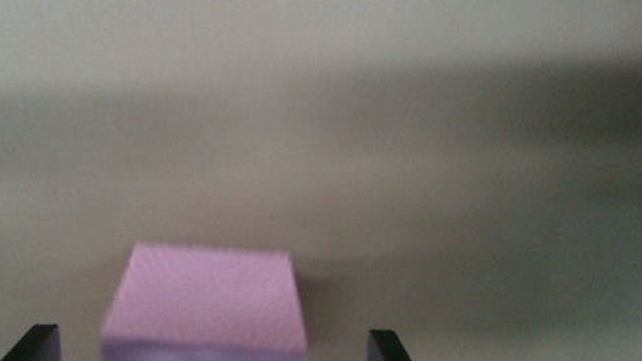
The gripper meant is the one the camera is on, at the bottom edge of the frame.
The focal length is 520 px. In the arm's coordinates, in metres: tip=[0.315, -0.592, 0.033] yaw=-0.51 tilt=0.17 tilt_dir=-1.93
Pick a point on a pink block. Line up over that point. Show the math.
Pink block: pixel (205, 346)
Going straight down, the gripper lands at: (215, 355)
Offset right in the picture ≈ -0.002 m
Offset up in the picture ≈ 0.015 m
Picture right, in the arm's axes = (cos(yaw), sin(yaw)) = (cos(-0.51), sin(-0.51)) = (0.873, -0.488)
Picture up, in the arm's axes = (-sin(yaw), cos(yaw)) = (0.488, 0.873)
Move = offset right × picture right + offset up × picture up = -0.002 × (0.873, -0.488) + 0.015 × (0.488, 0.873) = (0.006, 0.014) m
New position = tip + move = (0.315, -0.592) + (0.006, 0.014) = (0.321, -0.578) m
Distance to move = √(0.006² + 0.014²) = 0.015 m
Lined up to begin with (within 0.02 m)? 0.015 < 0.02, so yes
